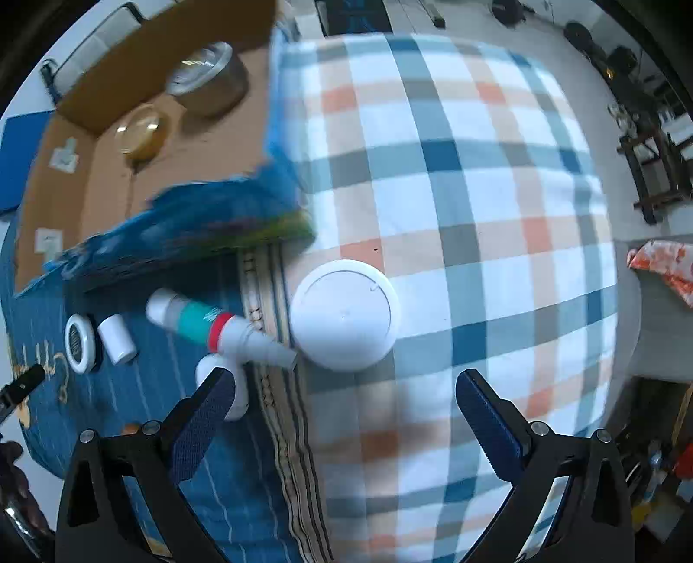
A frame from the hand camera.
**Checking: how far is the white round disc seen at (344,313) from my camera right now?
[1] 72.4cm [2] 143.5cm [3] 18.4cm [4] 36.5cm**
[3] 18.4cm

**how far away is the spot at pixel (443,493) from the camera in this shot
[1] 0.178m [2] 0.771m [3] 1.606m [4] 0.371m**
[1] 0.178m

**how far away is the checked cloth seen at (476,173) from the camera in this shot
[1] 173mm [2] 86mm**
[1] 173mm

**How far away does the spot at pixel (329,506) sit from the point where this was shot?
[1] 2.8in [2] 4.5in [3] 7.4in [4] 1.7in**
[3] 7.4in

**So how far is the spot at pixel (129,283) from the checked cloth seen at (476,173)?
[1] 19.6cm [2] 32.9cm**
[2] 32.9cm

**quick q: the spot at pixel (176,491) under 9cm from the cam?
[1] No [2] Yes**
[2] Yes

